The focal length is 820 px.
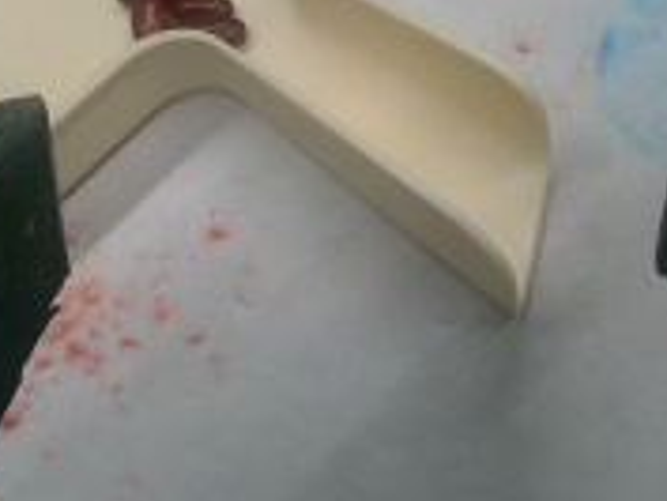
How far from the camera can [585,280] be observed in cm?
13.6

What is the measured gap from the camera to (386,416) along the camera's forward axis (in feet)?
0.441

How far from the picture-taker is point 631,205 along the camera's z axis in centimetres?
13.9

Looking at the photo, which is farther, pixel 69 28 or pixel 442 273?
pixel 69 28

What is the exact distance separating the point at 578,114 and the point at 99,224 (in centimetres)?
9.5

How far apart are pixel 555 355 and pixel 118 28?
123mm

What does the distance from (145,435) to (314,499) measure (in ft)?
0.107

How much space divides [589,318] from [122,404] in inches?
3.21

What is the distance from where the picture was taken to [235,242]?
0.508 feet

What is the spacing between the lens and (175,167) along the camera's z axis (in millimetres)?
166

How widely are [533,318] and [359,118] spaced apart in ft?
0.170

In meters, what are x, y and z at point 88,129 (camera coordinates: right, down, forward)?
(-0.049, -0.024, 0.161)

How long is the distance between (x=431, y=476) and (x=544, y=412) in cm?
2.0

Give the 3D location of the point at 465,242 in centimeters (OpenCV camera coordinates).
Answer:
(2.1, -0.1, 13.0)

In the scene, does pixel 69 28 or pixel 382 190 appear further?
pixel 69 28

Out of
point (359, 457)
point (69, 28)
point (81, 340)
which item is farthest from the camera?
point (69, 28)

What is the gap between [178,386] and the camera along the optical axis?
14.5 cm

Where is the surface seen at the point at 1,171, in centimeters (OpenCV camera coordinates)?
(-3.6, -0.9, 8.8)

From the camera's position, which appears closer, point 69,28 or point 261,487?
point 261,487

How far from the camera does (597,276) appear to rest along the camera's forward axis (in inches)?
5.34

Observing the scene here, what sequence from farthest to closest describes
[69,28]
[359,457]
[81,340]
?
1. [69,28]
2. [81,340]
3. [359,457]

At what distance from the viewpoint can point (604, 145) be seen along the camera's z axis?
145mm

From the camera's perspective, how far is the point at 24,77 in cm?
18.8
